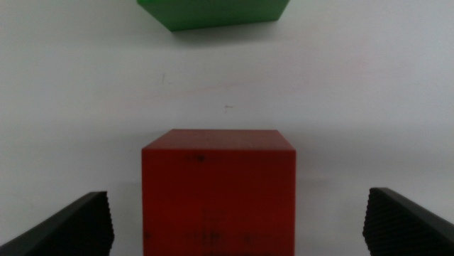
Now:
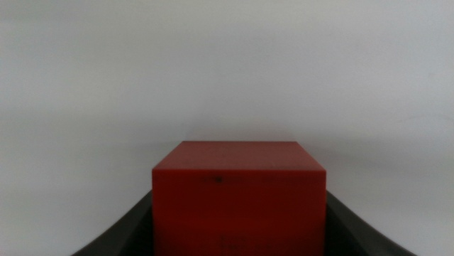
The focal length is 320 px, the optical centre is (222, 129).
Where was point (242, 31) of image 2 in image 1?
out of view
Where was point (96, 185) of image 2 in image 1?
out of view
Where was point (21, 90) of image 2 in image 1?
out of view
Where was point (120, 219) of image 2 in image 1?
on the gripper
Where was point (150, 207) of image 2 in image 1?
on the gripper
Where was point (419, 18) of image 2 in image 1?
out of view
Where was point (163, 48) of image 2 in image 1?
out of view
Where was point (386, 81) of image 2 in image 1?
out of view
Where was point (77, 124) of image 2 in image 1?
out of view
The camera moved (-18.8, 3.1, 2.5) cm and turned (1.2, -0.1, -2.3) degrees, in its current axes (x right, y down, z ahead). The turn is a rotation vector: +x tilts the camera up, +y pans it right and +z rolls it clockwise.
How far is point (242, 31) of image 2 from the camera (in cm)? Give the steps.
In image 1: out of view, so can't triangulate
Depth by eye: about 12.3 cm
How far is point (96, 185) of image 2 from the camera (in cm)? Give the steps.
In image 1: out of view, so can't triangulate
Depth by eye: about 13.1 cm
